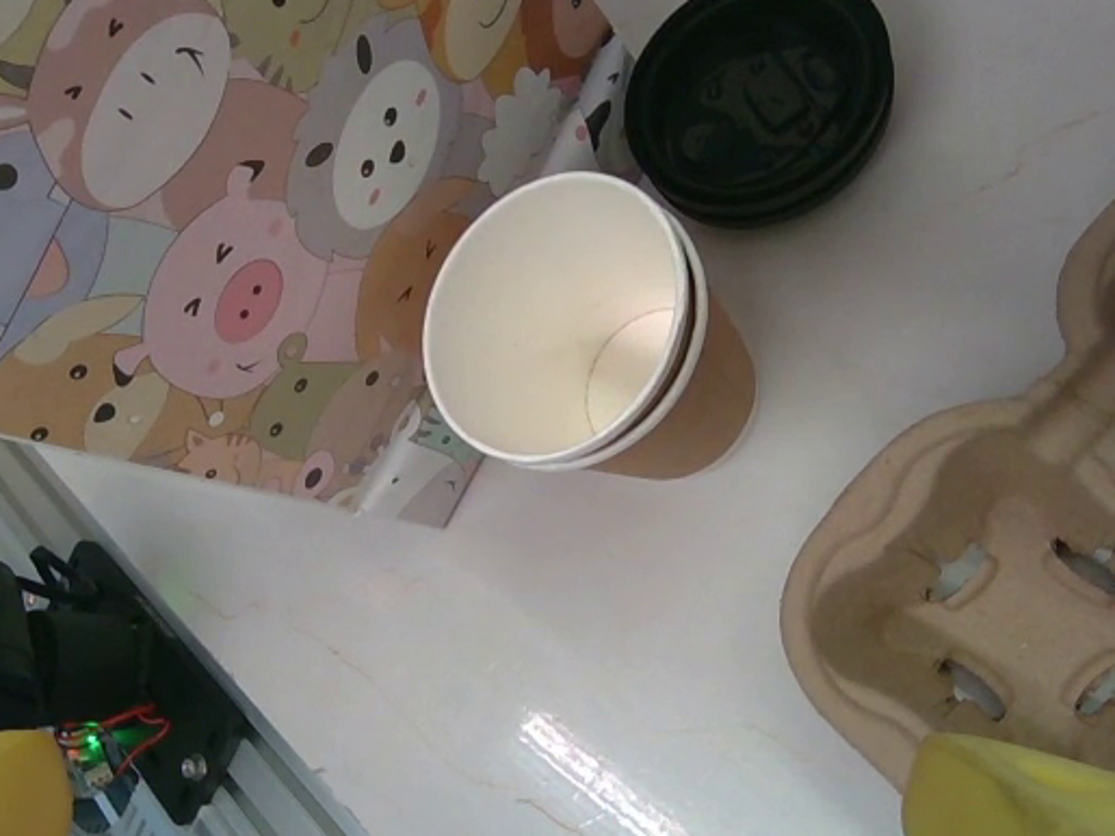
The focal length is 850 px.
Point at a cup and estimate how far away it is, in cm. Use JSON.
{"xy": [581, 343], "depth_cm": 32.4}
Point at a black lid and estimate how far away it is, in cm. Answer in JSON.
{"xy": [761, 92], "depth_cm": 31.0}
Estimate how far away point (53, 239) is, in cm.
19.8
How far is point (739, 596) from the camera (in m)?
0.302
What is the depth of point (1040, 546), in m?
0.244
